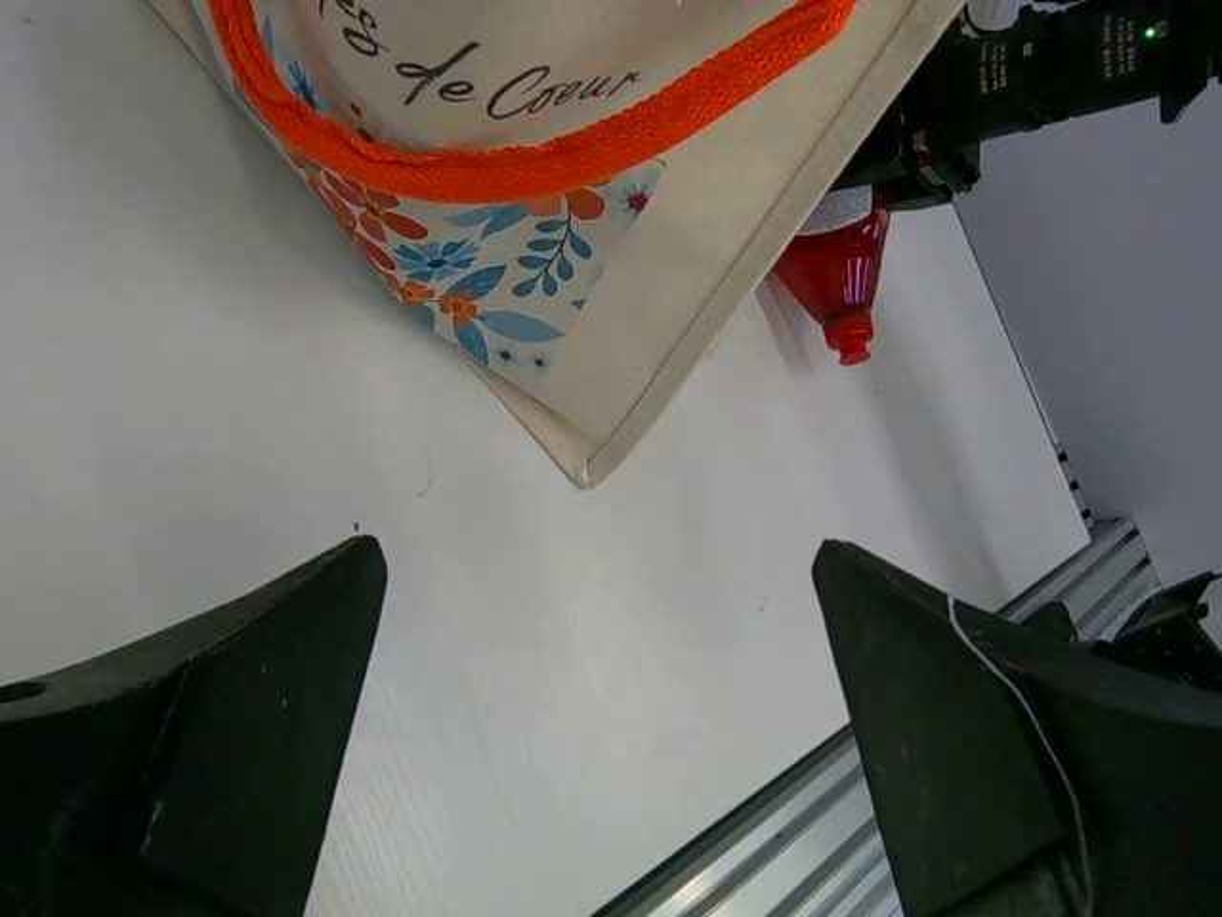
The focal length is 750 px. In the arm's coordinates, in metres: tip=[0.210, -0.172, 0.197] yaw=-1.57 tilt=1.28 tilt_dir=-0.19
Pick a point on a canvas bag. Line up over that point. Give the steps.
Canvas bag: pixel (493, 148)
Going straight down, the gripper lands at: (348, 648)
Offset right in the picture ≈ -0.013 m (measured parallel to the ground, though from here the point appears right of the landing spot)
Offset up in the picture ≈ 0.134 m
Picture right, in the arm's axes = (cos(yaw), sin(yaw)) = (cos(-1.57), sin(-1.57)) = (0.001, -1.000)
Picture up, in the arm's axes = (-sin(yaw), cos(yaw)) = (1.000, 0.001)
Move = offset right × picture right + offset up × picture up = -0.013 × (0.001, -1.000) + 0.134 × (1.000, 0.001) = (0.134, 0.013) m
Goal = tip + move = (0.210, -0.172) + (0.134, 0.013) = (0.344, -0.159) m
Distance to move = √(0.134² + 0.013²) = 0.135 m
Already lined up (within 0.02 m)? 0.135 ≥ 0.02, so no
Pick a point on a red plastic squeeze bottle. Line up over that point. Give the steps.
Red plastic squeeze bottle: pixel (829, 266)
Going straight down, the gripper lands at: (348, 648)
Offset right in the picture ≈ 0.249 m
Offset up in the picture ≈ 0.249 m
Picture right, in the arm's axes = (cos(yaw), sin(yaw)) = (cos(-1.57), sin(-1.57)) = (0.001, -1.000)
Picture up, in the arm's axes = (-sin(yaw), cos(yaw)) = (1.000, 0.001)
Move = offset right × picture right + offset up × picture up = 0.249 × (0.001, -1.000) + 0.249 × (1.000, 0.001) = (0.249, -0.249) m
Goal = tip + move = (0.210, -0.172) + (0.249, -0.249) = (0.459, -0.421) m
Distance to move = √(0.249² + (-0.249)²) = 0.352 m
Already lined up (within 0.02 m)? 0.352 ≥ 0.02, so no
